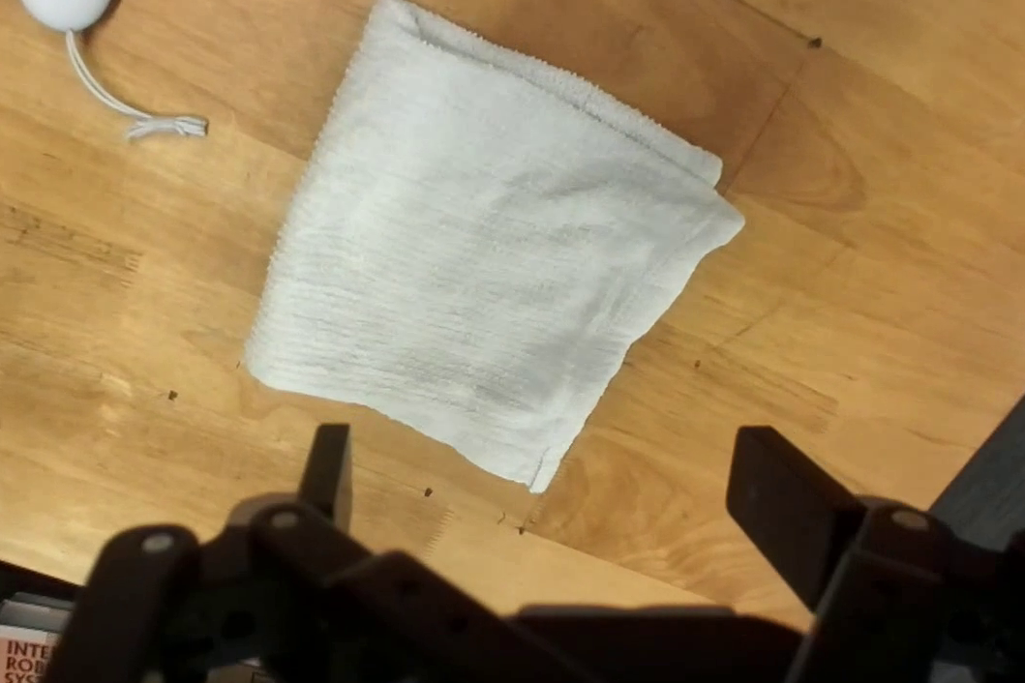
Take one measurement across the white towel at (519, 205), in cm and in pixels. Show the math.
True size ~ 20.3 cm
Endpoints: (422, 432), (575, 76)
Size in pixels = sqrt((575 - 422)**2 + (432 - 76)**2) = 387 px
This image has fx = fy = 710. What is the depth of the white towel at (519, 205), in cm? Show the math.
Distance from the camera = focal length * true size / size in pixels = 710 * 20.3 / 387 = 37.2 cm
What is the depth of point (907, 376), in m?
0.415
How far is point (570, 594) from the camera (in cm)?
47.0
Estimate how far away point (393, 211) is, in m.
0.356
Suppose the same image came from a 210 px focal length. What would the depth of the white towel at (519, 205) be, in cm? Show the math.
Distance from the camera = focal length * true size / size in pixels = 210 * 20.3 / 387 = 11.0 cm
